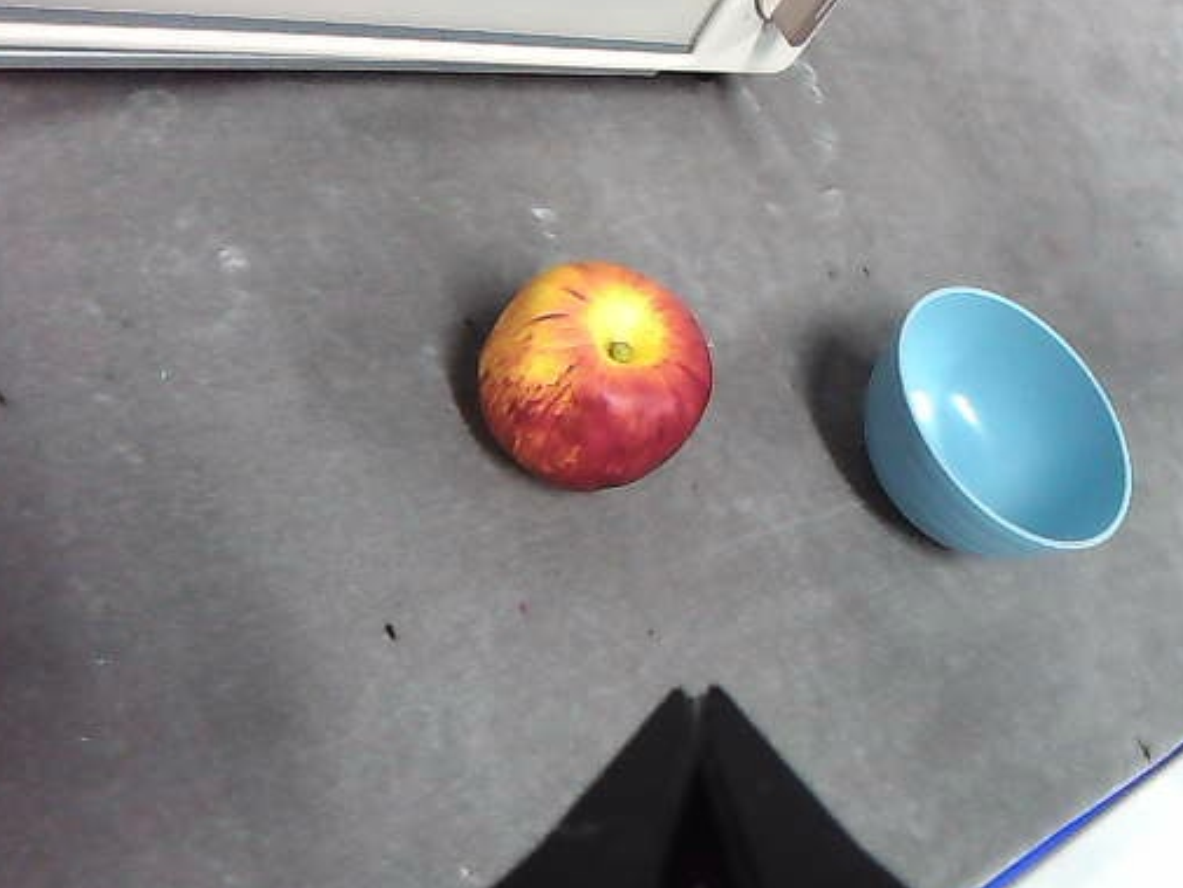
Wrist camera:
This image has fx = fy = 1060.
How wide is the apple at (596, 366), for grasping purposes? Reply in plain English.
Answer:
Edge to edge, the apple at (596, 366) spans 70 mm.
